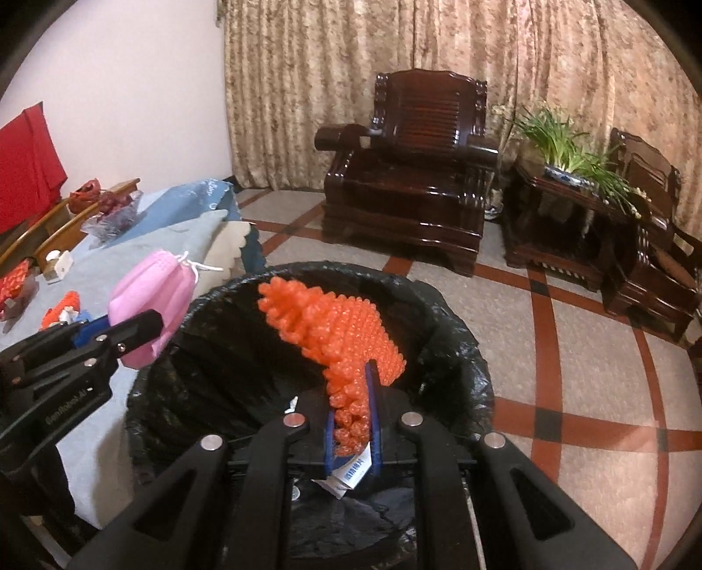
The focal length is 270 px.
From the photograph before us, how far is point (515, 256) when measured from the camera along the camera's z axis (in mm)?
1203

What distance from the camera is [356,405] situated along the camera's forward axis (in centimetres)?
8.9

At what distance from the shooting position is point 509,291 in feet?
3.565

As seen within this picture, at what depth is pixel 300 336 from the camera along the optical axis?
0.311ft

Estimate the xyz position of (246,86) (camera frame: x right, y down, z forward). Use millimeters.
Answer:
(-954, -1933, 1747)

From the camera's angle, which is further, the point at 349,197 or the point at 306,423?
the point at 349,197

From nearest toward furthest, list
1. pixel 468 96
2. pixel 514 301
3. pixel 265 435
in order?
1. pixel 265 435
2. pixel 514 301
3. pixel 468 96

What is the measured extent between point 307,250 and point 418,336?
3.968ft

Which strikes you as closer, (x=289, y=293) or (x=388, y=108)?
(x=289, y=293)

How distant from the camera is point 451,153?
4.474 ft

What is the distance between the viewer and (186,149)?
70.12 inches

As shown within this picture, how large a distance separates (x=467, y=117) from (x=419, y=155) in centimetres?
40.5

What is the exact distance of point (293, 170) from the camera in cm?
216.7

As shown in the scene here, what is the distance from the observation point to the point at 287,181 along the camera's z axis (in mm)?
2254

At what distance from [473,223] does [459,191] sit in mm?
171

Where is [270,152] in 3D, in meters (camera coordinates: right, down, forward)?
(-0.728, -1.318, 2.101)

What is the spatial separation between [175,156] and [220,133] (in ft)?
1.861

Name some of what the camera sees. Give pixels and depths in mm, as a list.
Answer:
- tiled floor [571, 350]: 798 mm
- side table [566, 228]: 1359 mm
